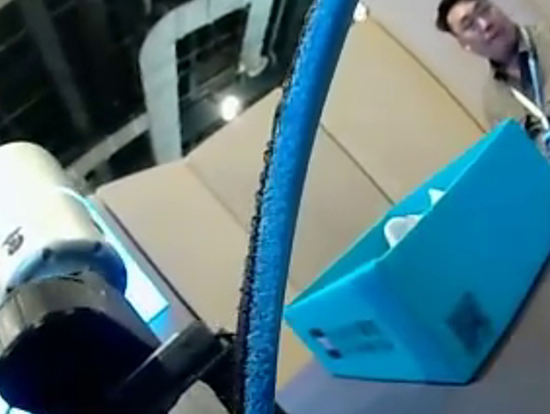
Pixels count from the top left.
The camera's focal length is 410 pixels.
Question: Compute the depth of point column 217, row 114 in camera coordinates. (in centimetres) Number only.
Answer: 615.8

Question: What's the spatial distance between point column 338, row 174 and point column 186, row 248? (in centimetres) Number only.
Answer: 105.4

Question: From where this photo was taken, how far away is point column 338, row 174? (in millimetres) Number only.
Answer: 2525

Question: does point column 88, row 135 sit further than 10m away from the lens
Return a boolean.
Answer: false

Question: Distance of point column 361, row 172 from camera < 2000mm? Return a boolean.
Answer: false

